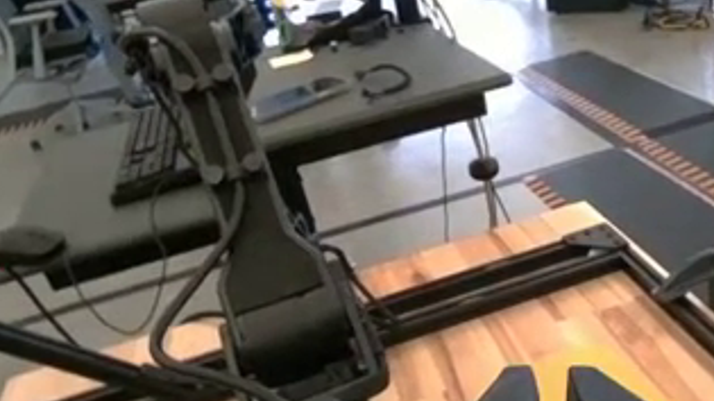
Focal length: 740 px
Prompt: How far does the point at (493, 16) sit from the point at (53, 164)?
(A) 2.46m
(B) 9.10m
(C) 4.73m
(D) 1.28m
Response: (C)

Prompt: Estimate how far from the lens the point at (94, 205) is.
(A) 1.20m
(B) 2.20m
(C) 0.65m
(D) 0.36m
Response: (A)

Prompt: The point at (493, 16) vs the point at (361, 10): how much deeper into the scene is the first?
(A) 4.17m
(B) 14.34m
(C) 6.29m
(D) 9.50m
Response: (A)

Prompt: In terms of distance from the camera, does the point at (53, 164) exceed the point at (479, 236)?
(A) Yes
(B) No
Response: (A)

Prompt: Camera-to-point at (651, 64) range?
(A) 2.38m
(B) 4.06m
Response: (B)

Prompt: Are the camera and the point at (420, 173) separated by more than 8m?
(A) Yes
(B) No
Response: (B)

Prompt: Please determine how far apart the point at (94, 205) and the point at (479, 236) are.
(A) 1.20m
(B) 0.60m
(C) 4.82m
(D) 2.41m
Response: (B)

